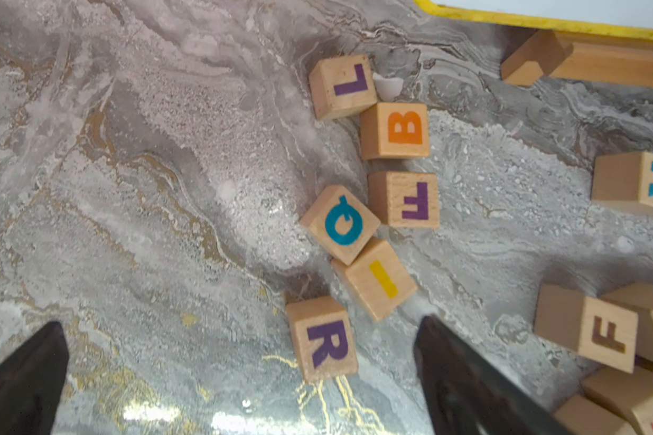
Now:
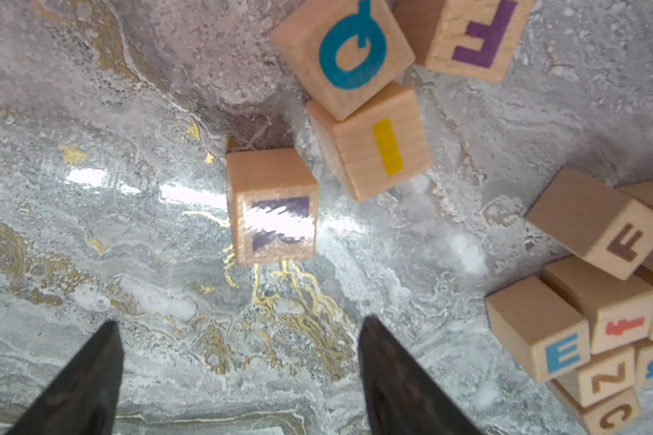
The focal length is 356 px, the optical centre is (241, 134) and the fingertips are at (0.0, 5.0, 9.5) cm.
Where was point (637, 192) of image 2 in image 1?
[614, 296]
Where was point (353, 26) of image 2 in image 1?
[340, 210]
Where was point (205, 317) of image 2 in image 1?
out of view
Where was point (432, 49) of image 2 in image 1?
[389, 215]
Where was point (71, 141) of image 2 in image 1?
[187, 309]
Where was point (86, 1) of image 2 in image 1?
[197, 221]
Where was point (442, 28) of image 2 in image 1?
[390, 202]
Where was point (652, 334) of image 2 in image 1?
out of view
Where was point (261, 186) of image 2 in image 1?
[310, 316]
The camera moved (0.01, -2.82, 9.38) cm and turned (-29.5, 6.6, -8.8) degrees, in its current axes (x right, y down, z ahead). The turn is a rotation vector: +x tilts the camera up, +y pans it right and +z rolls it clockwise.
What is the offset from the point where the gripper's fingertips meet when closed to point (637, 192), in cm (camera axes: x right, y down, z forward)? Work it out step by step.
Match in image 1: (614, 296)
Lens distortion: small
With the camera's turn undone = (614, 296) rotated by (29.5, -6.6, 8.8) degrees = (494, 139)
Shift in x = 494 − 637 = -143 px
Pixels from centre = 494 − 241 = 253 px
Depth = (focal length × move right − pixels from centre × move ahead) ÷ shift = (356 × 0.01 − 253 × 9.38) ÷ (-143) = (3.56 − 2373.14) ÷ (-143) = -2369.58 ÷ (-143) = 16.6 cm
Right of the camera = (x − centre x) × depth ÷ focal length = (637 − 241) × 16.6 ÷ 356 = 18.5 cm
Down from the camera = (y − centre y) × depth ÷ focal length = (192 − 134) × 16.6 ÷ 356 = 2.7 cm
From the fingertips = (right, down, depth) − fingertips = (18.5, 2.7, 16.6) − (0.0, 5.0, 9.5) = (18.5, -2.3, 7.1) cm
If I closed now, would that point be between the fingertips? no
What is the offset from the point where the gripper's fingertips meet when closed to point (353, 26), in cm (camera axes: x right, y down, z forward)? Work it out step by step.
Match in image 1: (340, 210)
Lens distortion: small
With the camera's turn undone = (340, 210) rotated by (29.5, -6.6, 8.8) degrees = (299, 34)
Shift in x = 299 − 353 = -54 px
Pixels from centre = 299 − 241 = 58 px
Depth = (focal length × move right − pixels from centre × move ahead) ÷ shift = (356 × 0.01 − 58 × 9.38) ÷ (-54) = (3.56 − 544.04) ÷ (-54) = -540.48 ÷ (-54) = 10.0 cm
Right of the camera ≈ 3.1 cm
Down from the camera ≈ -2.8 cm
From the fingertips = (right, down, depth) − fingertips = (3.1, -2.8, 10.0) − (0.0, 5.0, 9.5) = (3.1, -7.8, 0.5) cm
If I closed now, would that point be between the fingertips? no
